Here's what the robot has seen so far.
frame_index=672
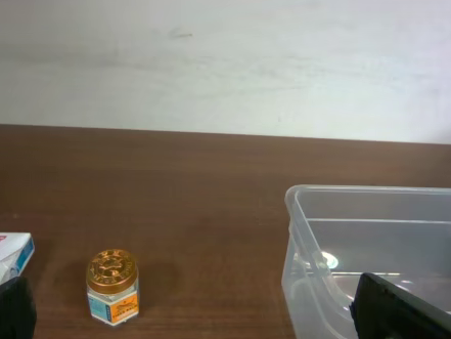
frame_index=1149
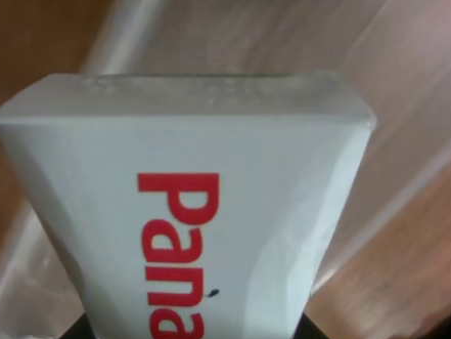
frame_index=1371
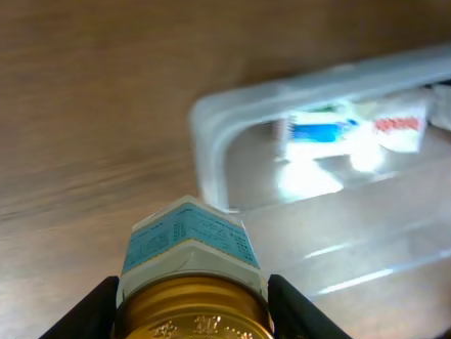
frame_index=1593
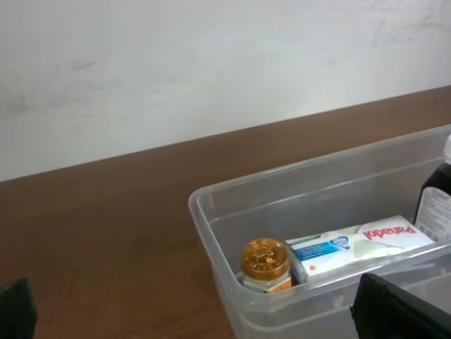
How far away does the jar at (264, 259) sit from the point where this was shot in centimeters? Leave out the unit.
27.5
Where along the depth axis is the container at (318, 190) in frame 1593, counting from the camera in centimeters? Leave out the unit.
32.6
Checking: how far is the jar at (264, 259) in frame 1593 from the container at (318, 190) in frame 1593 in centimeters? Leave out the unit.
9.3
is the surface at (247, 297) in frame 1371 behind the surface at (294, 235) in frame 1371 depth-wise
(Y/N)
N
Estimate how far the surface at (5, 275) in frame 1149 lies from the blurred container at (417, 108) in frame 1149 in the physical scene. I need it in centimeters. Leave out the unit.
33.3
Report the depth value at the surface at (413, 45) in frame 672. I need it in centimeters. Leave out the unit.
58.1
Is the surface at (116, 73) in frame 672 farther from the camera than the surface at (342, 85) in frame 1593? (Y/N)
N
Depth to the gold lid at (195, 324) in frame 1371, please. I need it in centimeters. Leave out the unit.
6.8
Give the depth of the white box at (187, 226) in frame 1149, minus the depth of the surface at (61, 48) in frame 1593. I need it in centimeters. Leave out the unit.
-46.2
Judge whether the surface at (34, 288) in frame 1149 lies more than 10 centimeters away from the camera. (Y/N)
Y
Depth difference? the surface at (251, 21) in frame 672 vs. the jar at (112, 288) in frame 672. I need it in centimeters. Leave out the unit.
30.5
